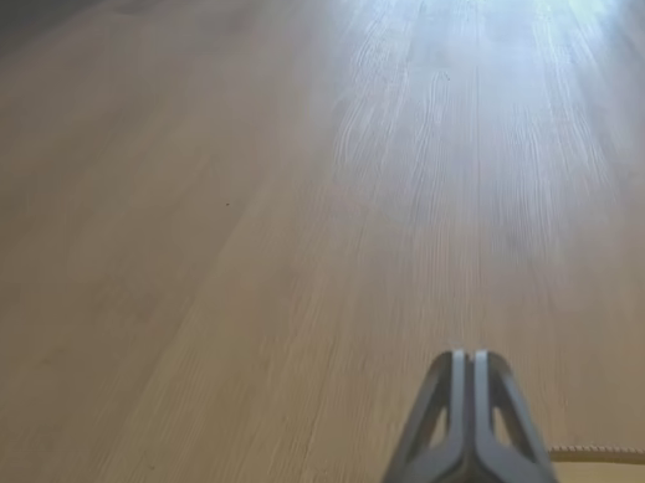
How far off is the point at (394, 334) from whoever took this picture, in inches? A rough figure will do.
Looks like 30 in.
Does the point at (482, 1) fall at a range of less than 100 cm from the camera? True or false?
False
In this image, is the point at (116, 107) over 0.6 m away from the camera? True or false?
True
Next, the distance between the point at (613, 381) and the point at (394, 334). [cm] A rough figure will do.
28 cm or so.
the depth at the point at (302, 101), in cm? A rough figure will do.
About 133 cm from the camera.
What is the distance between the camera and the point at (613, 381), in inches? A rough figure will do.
Its depth is about 27 in.
